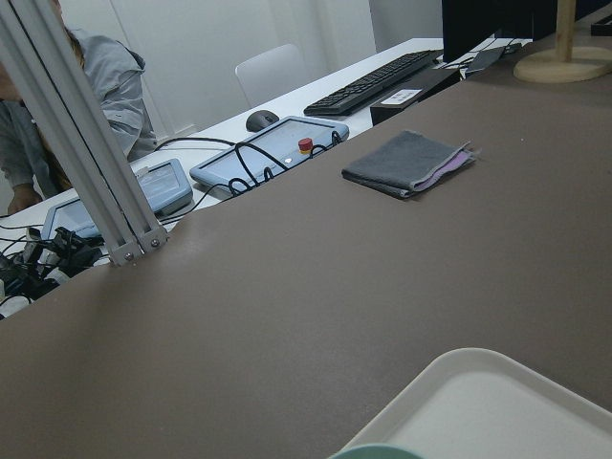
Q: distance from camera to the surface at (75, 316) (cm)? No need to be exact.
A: 47 cm
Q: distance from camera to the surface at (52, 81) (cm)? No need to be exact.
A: 43 cm
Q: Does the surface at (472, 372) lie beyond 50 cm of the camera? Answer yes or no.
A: No
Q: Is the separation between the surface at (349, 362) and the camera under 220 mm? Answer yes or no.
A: No
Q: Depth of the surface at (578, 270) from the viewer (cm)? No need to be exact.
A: 35 cm
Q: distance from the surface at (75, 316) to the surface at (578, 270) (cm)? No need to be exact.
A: 48 cm
